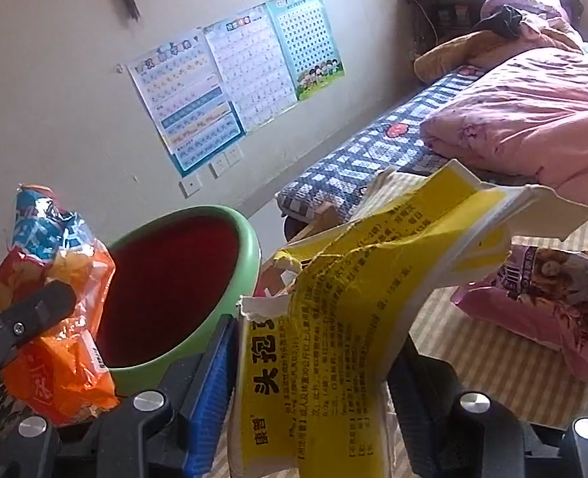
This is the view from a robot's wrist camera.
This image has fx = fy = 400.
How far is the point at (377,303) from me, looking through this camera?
0.090 m or so.
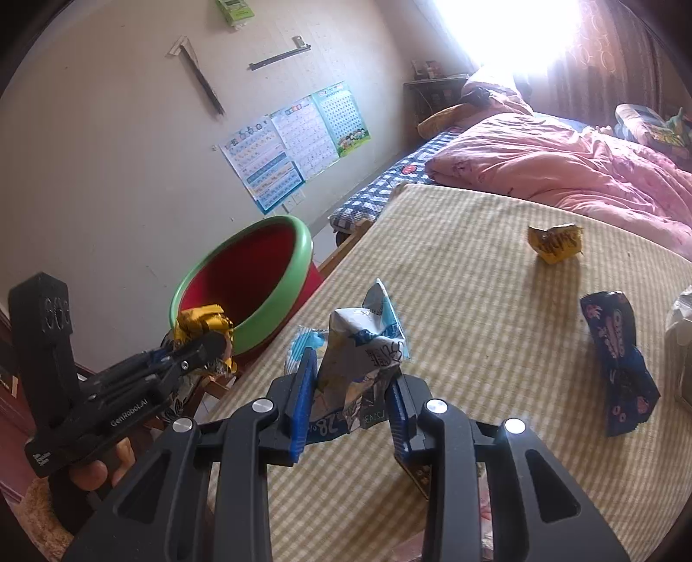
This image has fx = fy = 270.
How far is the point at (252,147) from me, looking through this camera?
1.404 m or so.
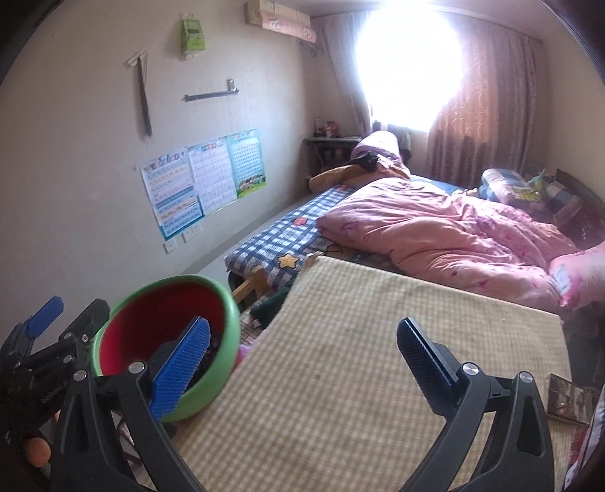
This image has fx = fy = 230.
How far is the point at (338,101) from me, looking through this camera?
2.378 m or so.
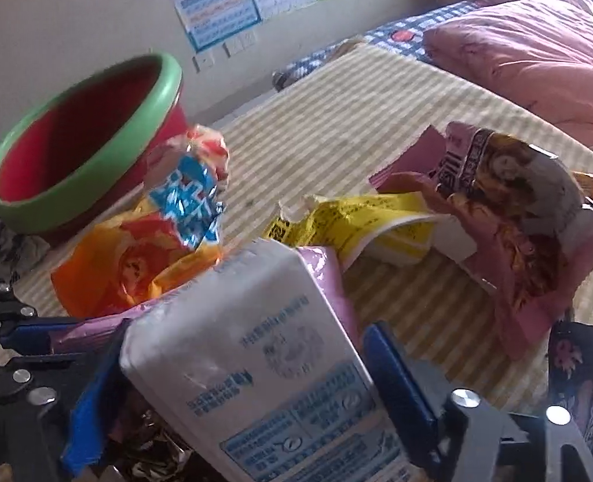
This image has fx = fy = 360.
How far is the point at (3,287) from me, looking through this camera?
0.132 m or so.
